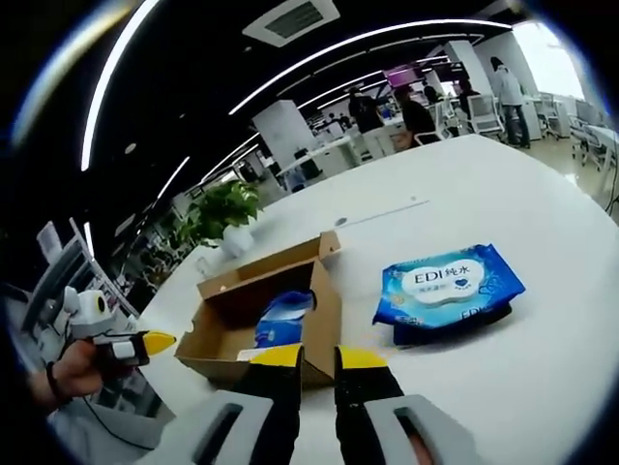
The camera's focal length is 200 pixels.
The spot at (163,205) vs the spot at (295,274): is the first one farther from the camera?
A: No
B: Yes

B

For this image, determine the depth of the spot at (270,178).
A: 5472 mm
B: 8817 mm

A

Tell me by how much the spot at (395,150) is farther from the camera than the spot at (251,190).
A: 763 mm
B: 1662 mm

B

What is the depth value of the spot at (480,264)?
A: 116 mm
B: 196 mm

B

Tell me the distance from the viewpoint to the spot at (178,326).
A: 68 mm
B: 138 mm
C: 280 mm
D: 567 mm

D

